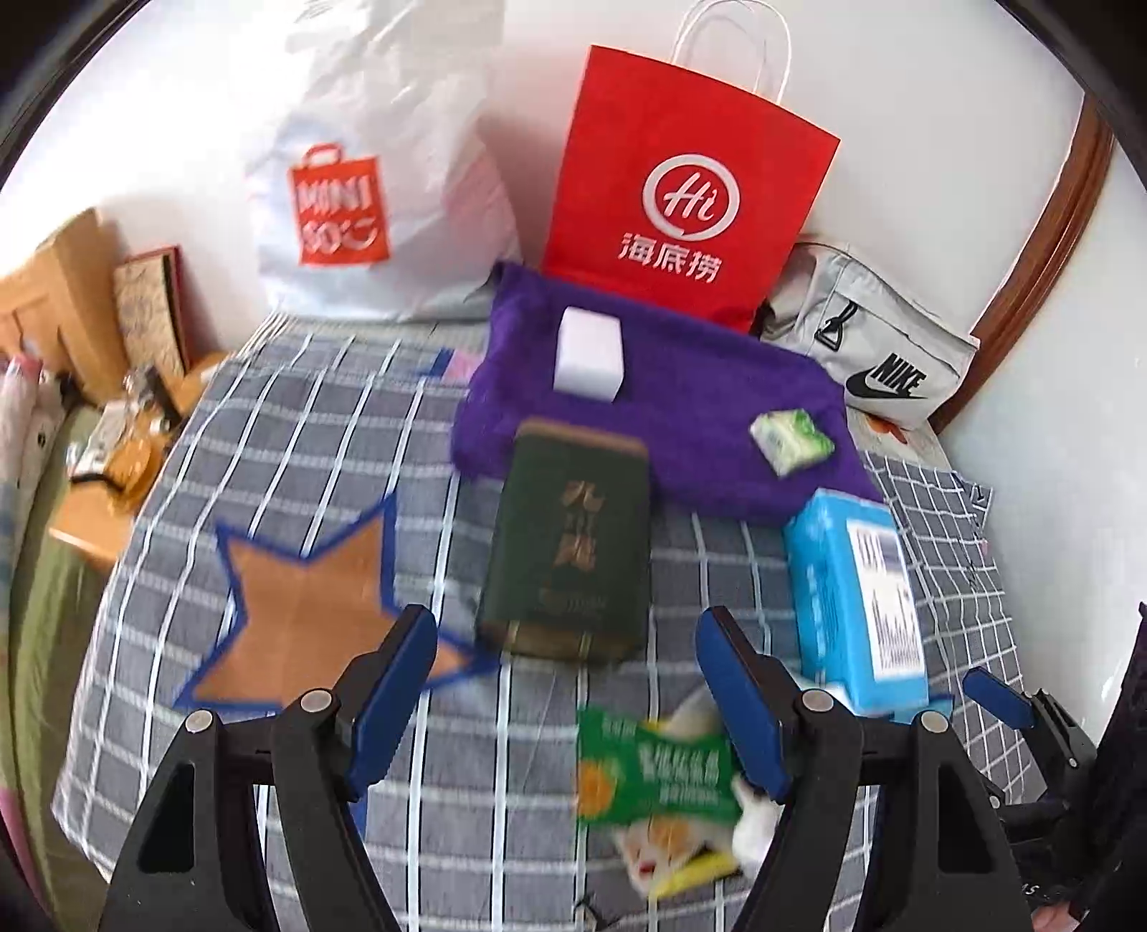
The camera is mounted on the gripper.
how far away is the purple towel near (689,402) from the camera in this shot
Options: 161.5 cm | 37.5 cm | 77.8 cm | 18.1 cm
37.5 cm
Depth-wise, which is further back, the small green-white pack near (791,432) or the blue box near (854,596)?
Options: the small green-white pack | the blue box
the small green-white pack
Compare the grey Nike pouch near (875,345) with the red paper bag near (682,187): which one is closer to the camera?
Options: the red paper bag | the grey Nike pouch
the red paper bag
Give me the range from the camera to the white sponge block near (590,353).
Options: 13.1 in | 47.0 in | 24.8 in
13.1 in
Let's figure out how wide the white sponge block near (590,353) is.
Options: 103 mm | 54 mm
54 mm
